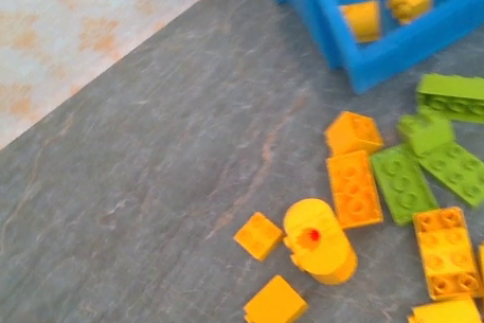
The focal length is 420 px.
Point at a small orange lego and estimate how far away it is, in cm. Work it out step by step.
Location: (260, 235)
Edge pixels: (246, 250), (271, 222)
Span in the image = √((271 - 246)² + (250 - 222)²) = 38 px
Real span ≈ 3.2 cm
Depth = focal length · real span / span in the image = 420 · 3.2 / 38 = 35.4 cm
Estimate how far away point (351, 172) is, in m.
0.339
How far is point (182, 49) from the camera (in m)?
0.521
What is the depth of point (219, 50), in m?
0.495
